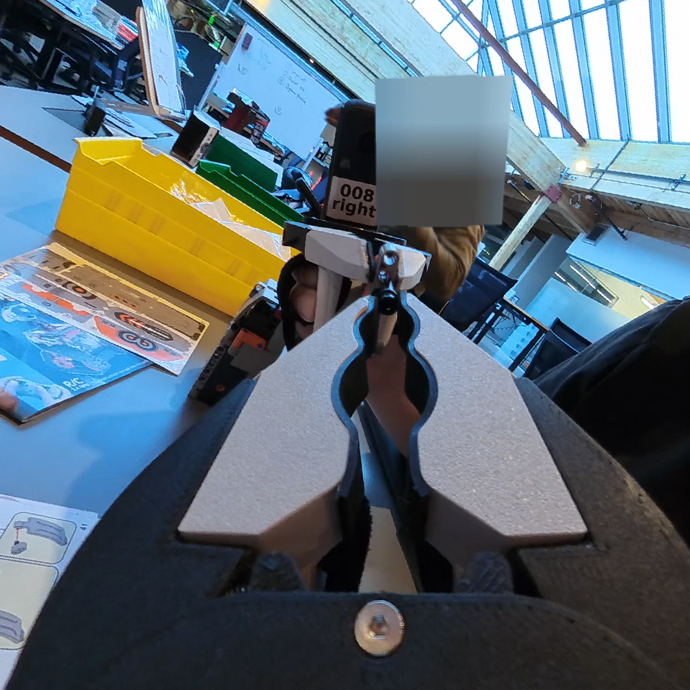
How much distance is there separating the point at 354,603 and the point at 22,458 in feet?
0.880

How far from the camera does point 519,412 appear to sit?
0.083 meters

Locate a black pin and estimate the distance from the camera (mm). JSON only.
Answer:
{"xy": [387, 299], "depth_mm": 134}

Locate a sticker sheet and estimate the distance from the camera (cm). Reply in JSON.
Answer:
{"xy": [110, 303], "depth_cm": 42.9}

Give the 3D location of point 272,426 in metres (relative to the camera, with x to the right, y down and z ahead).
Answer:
(-0.014, 0.016, 0.086)

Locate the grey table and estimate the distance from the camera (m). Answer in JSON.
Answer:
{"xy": [28, 448], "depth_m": 0.261}

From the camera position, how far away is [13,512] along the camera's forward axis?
22.7 cm

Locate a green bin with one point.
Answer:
[238, 168]

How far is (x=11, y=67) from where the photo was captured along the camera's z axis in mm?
4014

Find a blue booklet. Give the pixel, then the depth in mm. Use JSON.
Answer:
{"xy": [2, 340], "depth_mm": 312}

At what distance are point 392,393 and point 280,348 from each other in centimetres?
10.3

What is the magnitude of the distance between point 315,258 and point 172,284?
0.383 meters

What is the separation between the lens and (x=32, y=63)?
4.282 metres

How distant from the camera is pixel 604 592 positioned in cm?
5.4

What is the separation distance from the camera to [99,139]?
0.499 m

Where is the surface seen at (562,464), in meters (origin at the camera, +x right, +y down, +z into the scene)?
(0.040, 0.021, 0.071)

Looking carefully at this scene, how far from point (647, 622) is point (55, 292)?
45.3 centimetres

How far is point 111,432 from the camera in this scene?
0.992 feet

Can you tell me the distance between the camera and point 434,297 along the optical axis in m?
1.286

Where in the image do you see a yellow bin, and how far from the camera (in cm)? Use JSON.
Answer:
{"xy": [153, 215], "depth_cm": 49.1}
